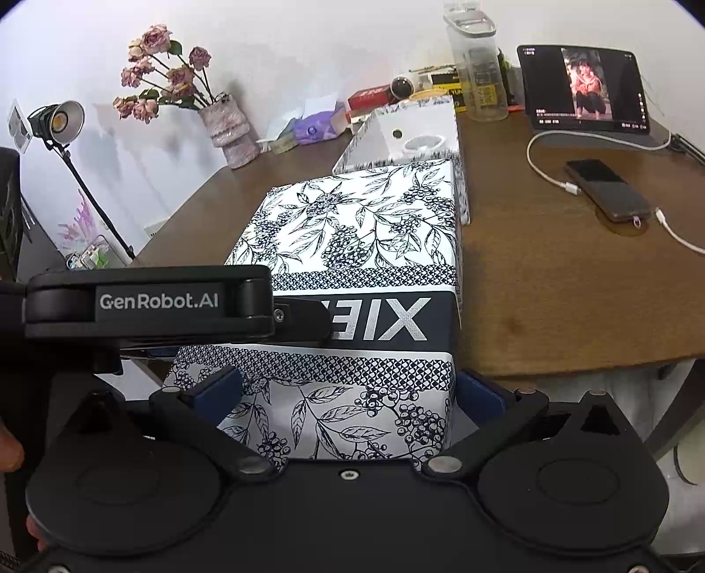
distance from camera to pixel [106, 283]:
6.1 centimetres
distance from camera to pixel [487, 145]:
46.5 centimetres
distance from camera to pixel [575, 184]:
31.7 centimetres
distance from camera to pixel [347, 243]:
16.9 centimetres
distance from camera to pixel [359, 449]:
10.4 centimetres
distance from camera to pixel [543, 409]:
7.7 centimetres
